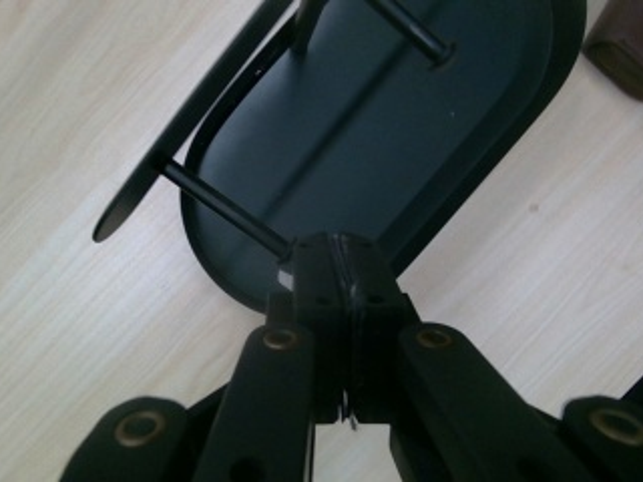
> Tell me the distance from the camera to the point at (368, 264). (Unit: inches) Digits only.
4.0
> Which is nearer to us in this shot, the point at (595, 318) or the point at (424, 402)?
point at (424, 402)
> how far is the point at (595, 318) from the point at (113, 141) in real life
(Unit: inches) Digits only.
14.1
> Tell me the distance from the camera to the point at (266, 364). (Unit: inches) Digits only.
2.6
